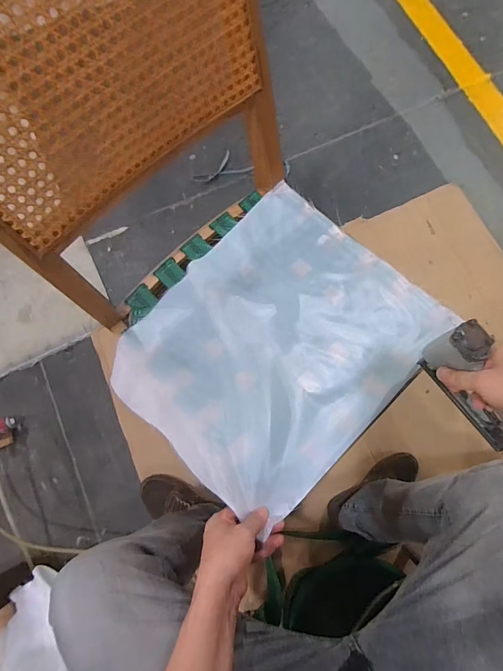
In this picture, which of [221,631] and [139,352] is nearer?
[221,631]

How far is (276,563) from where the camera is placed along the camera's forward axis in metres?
0.844

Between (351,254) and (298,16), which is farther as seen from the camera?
(298,16)

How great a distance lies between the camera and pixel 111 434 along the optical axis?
3.364 ft

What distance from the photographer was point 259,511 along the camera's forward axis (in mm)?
488

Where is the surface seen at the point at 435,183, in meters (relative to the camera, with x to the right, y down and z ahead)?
(0.620, -0.499, 1.166)

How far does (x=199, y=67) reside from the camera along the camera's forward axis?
47.1cm

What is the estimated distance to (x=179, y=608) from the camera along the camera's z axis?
1.359 ft

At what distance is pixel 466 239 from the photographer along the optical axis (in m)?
1.088

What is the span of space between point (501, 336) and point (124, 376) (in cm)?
104.6

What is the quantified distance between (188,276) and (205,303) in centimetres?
6.6

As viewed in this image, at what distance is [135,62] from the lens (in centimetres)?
42.8

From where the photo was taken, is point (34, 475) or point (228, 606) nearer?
point (228, 606)

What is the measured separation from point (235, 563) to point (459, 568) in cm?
28.7

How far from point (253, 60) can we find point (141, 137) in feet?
0.630

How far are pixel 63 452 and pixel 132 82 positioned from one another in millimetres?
923

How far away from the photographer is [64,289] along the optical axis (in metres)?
0.530

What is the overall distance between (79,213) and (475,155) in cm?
129.2

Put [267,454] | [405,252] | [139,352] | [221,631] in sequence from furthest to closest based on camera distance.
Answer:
[405,252] → [139,352] → [267,454] → [221,631]

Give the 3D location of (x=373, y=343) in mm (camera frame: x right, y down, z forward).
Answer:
(210, 17, 584)

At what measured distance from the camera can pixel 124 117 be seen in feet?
1.478

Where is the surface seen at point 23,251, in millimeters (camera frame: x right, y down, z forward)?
(-274, -98, 457)

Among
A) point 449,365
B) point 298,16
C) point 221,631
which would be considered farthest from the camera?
point 298,16
